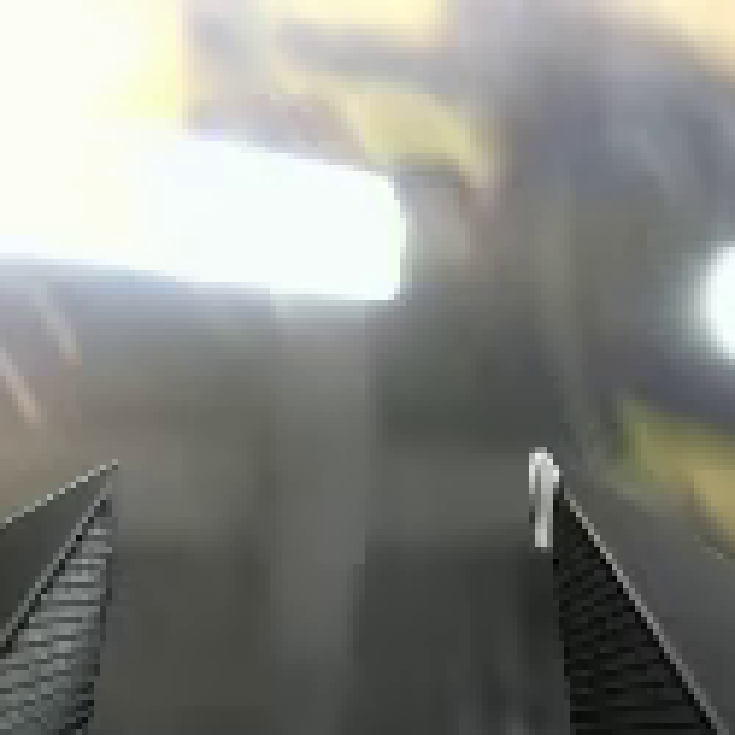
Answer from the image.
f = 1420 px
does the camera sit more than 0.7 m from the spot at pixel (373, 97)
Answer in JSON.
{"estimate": false}
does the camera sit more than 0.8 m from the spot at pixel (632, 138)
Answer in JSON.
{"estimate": false}
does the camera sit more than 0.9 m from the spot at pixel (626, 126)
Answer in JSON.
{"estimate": false}
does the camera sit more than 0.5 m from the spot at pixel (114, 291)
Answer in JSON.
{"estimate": false}
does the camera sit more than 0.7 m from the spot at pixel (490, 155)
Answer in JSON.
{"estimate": false}
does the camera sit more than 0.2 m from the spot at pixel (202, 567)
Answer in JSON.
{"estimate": true}
